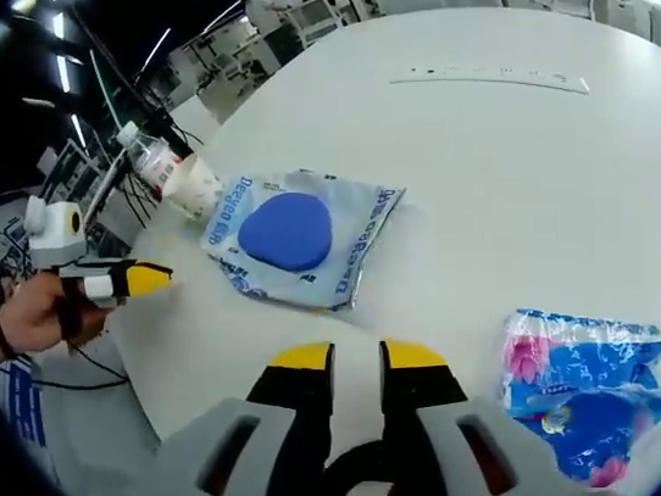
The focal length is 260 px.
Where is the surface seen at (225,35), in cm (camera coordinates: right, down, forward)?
(-198.0, -366.1, 311.9)

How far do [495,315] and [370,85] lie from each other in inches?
14.13

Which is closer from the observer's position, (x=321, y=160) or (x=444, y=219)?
(x=444, y=219)

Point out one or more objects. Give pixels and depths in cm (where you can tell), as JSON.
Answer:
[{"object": "bottle", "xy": [149, 159], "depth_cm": 25.7}, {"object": "long white strip", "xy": [490, 78], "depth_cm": 23.4}, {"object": "colourful tissue packet", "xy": [588, 386]}]

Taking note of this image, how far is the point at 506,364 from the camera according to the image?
0.110 meters

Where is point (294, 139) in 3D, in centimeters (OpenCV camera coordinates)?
(-5.2, -15.1, 33.7)

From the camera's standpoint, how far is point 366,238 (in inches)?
7.19

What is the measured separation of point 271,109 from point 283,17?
10.817 feet

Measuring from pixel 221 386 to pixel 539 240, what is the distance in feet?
0.907

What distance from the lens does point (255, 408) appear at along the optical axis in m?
0.053

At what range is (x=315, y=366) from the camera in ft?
0.255

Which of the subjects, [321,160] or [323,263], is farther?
[321,160]

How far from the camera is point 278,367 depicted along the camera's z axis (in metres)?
0.075

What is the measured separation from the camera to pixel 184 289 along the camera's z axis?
0.281 m

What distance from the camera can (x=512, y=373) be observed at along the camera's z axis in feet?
0.343

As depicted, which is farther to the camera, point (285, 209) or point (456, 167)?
point (285, 209)

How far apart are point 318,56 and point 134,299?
0.713m

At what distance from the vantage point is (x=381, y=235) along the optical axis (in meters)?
0.197
